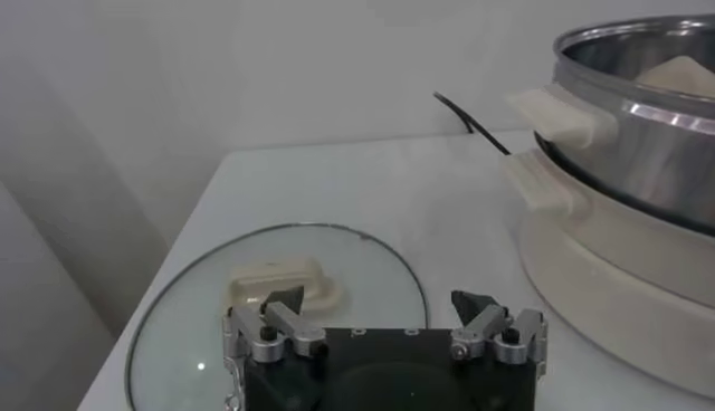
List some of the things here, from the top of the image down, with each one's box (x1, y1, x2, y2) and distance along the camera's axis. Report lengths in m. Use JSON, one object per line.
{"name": "metal steamer pot", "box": [512, 15, 715, 236], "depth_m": 0.230}
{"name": "cream electric cooker", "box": [504, 16, 715, 398], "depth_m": 0.256}
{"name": "beige food item", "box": [636, 56, 715, 98], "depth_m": 0.323}
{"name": "glass pot lid", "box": [125, 223, 428, 411], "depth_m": 0.334}

